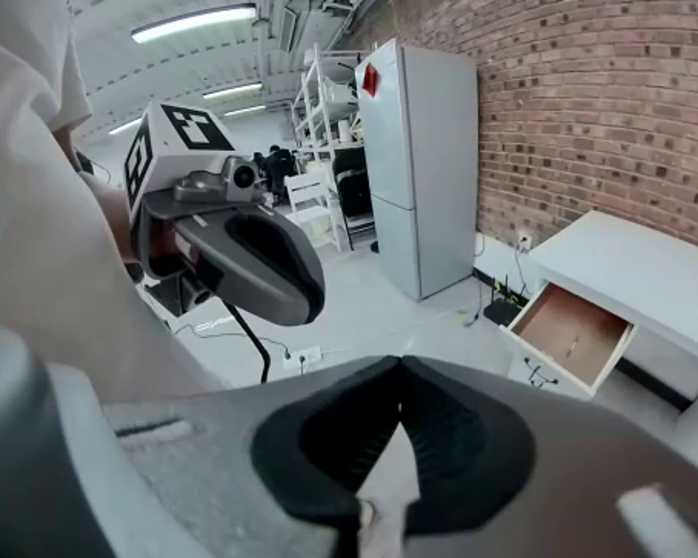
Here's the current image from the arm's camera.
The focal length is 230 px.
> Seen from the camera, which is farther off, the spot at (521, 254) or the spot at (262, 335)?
the spot at (262, 335)
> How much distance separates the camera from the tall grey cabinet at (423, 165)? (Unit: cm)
about 108.2 cm
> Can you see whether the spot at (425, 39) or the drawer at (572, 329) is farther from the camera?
the spot at (425, 39)
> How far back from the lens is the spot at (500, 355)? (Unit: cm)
about 107.7 cm
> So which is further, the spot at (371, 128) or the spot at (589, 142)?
the spot at (371, 128)
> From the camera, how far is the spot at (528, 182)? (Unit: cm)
about 94.8 cm
